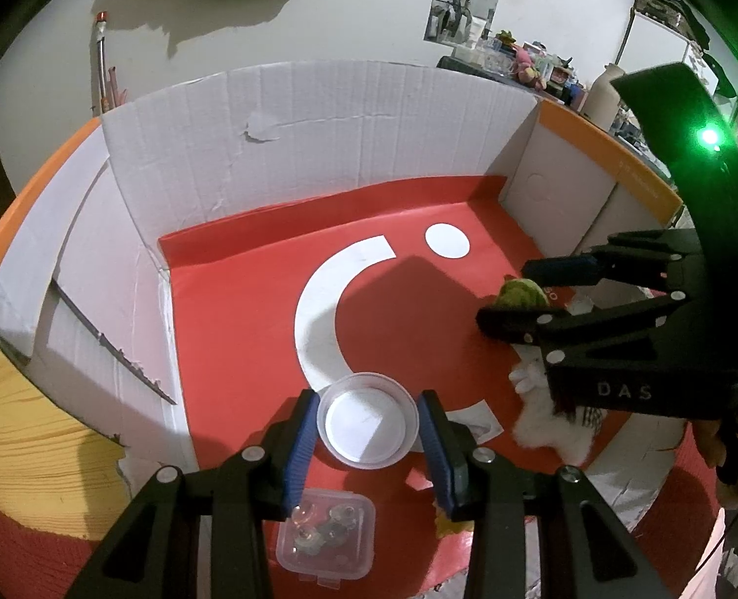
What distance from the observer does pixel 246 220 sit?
159mm

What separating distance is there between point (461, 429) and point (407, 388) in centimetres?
5.1

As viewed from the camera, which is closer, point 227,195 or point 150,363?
point 150,363

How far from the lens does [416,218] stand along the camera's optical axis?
210 millimetres

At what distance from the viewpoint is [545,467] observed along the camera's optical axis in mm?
113

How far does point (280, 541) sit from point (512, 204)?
273 mm

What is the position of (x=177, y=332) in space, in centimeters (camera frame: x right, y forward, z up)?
(-10.2, 13.7, -1.6)

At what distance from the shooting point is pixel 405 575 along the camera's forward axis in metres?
0.081

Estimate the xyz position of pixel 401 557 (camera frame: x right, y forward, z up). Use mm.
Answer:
(13, 86, -101)

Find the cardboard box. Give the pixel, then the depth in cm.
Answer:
(318,143), 14.9 cm

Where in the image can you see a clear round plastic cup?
(368, 427)

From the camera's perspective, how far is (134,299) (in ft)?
0.347

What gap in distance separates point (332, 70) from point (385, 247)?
113 mm

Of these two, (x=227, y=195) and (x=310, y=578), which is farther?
(x=227, y=195)

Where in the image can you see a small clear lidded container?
[325,533]

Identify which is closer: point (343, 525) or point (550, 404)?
point (343, 525)

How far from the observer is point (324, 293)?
163mm

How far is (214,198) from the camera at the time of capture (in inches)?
5.59

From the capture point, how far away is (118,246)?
9.8 centimetres

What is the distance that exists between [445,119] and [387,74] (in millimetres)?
52
